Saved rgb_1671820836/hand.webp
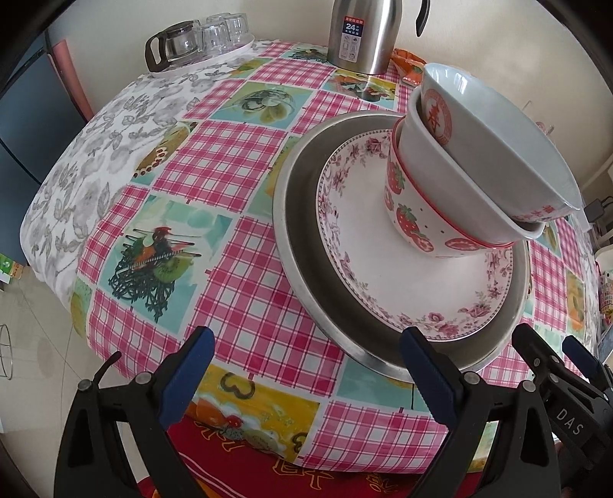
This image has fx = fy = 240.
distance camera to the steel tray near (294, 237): 14 centimeters
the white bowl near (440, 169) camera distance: 9 centimeters
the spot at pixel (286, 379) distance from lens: 16 centimeters
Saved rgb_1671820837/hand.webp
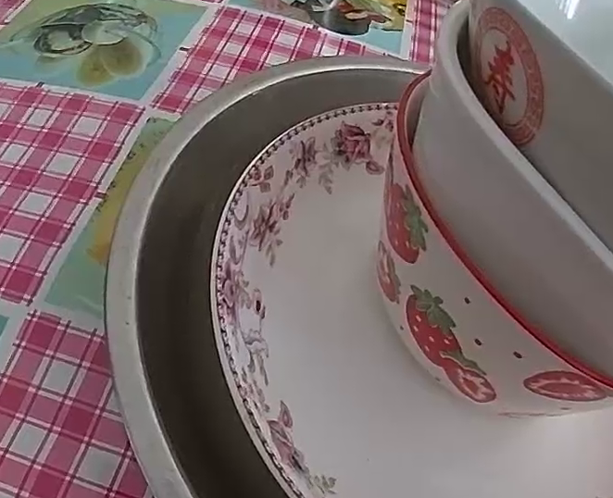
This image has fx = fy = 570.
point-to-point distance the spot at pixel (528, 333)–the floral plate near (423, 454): 7 centimeters
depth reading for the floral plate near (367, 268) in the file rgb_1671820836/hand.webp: 16 centimeters
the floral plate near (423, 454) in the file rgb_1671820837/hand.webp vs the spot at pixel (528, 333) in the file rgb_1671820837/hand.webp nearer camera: the spot at pixel (528, 333) in the file rgb_1671820837/hand.webp
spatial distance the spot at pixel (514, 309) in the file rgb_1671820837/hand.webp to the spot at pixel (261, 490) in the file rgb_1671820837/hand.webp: 7 centimeters
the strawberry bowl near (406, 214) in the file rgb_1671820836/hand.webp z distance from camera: 13 centimeters
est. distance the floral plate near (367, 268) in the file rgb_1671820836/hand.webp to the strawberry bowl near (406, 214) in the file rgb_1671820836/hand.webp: 5 centimeters
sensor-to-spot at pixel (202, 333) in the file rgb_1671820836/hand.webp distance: 10 centimeters
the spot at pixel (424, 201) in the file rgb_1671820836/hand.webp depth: 11 centimeters
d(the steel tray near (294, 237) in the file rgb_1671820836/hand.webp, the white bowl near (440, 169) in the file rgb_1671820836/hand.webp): 9 centimeters
